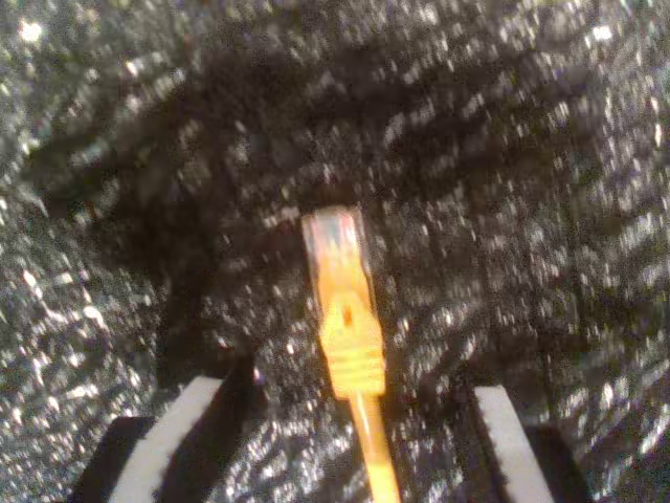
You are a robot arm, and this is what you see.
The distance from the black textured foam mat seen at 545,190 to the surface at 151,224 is 3.1 inches.
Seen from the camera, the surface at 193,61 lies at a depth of 4.5 inches.
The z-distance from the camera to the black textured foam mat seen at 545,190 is 5.0 inches.
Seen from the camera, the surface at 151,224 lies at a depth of 4.9 inches.
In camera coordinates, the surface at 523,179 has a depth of 4.9 inches.
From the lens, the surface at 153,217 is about 4.9 inches away.
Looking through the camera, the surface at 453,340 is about 5.5 inches away.
